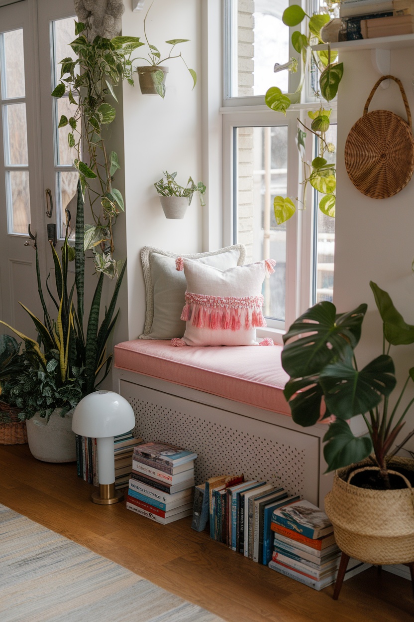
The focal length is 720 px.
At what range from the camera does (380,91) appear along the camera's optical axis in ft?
7.99

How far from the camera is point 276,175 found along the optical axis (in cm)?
349

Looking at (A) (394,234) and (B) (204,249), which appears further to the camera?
(B) (204,249)

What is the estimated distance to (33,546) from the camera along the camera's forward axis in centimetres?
277

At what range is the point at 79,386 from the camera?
3.46 meters

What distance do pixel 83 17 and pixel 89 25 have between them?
4cm

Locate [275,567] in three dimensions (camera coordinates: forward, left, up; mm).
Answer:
(2596, -247, -926)

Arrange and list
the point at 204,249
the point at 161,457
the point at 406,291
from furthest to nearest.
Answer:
the point at 204,249 > the point at 161,457 > the point at 406,291

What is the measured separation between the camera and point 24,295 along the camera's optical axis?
4.42 metres

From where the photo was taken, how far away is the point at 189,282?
3.34 metres

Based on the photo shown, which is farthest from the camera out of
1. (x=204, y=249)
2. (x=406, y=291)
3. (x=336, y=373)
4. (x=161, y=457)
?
(x=204, y=249)

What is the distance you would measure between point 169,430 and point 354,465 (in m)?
1.04

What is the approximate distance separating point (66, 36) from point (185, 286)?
1522 millimetres

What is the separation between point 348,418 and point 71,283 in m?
2.37

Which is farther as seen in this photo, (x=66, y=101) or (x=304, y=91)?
(x=66, y=101)

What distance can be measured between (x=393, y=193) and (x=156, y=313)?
148 cm

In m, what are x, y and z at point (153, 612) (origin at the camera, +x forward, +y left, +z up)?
(2.33, 0.17, -0.98)

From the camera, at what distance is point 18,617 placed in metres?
2.32

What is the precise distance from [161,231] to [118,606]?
1.87m

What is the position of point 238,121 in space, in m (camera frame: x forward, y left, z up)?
(3.64, -0.16, 0.96)

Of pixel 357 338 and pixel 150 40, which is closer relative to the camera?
pixel 357 338

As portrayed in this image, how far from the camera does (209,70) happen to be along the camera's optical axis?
3.62 meters

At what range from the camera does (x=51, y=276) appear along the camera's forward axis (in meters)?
4.11
